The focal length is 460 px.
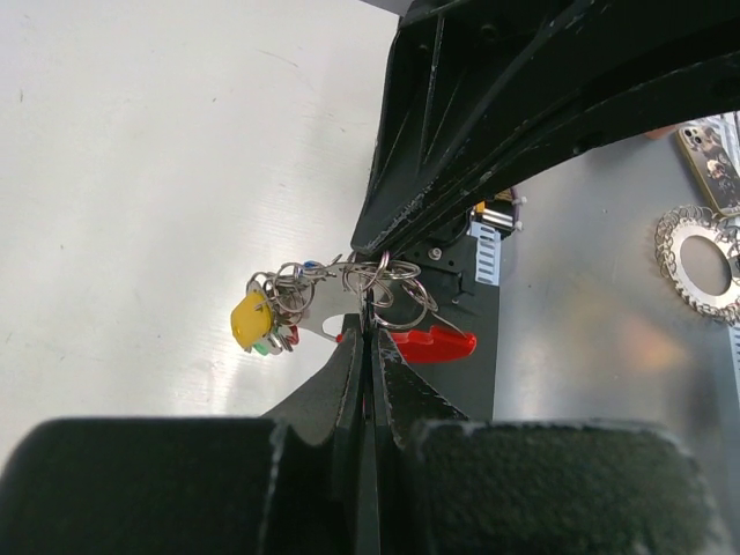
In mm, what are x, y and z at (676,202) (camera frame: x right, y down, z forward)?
(425, -114, 627)

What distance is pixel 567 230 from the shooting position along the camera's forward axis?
555 millimetres

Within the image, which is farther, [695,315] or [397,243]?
[695,315]

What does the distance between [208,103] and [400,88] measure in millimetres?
385

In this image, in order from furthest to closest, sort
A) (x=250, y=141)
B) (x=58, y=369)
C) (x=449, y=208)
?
(x=250, y=141) > (x=58, y=369) > (x=449, y=208)

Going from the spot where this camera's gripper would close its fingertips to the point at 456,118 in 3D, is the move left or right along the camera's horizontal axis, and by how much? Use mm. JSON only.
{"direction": "right", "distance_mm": 27}

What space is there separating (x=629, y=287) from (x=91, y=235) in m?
0.589

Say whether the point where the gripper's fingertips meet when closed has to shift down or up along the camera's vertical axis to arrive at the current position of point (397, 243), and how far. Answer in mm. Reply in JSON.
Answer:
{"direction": "up", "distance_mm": 31}

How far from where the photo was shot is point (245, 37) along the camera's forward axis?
0.511 m

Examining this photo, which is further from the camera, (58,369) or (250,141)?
(250,141)

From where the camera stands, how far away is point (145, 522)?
0.098 ft

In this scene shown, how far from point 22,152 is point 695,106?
497 millimetres

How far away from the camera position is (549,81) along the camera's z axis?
116 mm

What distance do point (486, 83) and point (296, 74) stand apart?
440 mm

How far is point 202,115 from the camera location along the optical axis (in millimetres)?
467

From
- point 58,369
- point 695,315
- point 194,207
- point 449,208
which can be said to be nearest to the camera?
point 449,208

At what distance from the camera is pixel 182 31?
0.490 metres

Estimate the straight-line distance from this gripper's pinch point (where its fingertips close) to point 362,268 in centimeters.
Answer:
2.8

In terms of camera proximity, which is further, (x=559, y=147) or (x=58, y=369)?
(x=58, y=369)

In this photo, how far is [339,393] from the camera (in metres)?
0.090

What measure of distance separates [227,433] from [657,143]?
0.783m

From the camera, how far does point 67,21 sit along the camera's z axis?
0.454 metres

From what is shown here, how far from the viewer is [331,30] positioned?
55.0cm

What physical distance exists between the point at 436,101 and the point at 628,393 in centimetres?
48.8

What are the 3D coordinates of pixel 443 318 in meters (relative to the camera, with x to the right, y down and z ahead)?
(0.071, 0.034, 0.459)

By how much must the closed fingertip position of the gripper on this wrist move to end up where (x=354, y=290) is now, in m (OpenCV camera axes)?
(-0.005, -0.015, 0.020)

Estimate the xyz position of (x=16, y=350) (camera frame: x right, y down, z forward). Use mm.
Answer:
(-285, 53, 359)
